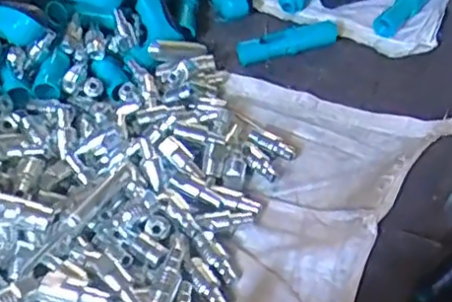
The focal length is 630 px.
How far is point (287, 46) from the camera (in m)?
0.76
